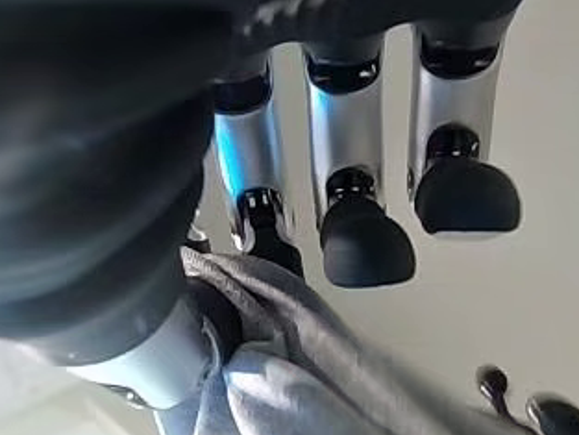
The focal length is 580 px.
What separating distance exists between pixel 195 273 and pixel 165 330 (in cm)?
3.0

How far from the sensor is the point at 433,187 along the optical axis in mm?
144

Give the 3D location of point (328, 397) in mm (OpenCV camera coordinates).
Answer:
(7, 31, 100)

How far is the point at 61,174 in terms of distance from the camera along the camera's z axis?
0.060 meters

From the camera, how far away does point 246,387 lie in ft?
0.345

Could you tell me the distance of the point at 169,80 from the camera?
6.1 cm

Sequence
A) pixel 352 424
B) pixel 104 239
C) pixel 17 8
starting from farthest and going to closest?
pixel 352 424, pixel 104 239, pixel 17 8

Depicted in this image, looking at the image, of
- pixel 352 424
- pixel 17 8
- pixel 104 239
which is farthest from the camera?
pixel 352 424

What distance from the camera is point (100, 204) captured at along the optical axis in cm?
6.6

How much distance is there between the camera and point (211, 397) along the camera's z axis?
0.357 feet

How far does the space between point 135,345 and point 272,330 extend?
35mm

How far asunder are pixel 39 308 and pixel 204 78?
1.47 inches

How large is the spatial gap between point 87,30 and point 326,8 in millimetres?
41

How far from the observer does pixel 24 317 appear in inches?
3.04

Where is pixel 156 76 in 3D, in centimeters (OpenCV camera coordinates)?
(-1.3, -1.4, 5.9)

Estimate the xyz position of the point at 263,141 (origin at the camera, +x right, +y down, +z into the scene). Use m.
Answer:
(-0.007, -0.021, 0.162)

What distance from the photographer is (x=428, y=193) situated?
146mm

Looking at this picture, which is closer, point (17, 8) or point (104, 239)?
point (17, 8)

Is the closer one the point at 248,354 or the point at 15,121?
the point at 15,121

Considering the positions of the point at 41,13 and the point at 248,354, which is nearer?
the point at 41,13

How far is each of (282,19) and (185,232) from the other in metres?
0.033

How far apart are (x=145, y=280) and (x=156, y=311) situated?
0.010 metres

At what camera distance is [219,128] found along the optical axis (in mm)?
156
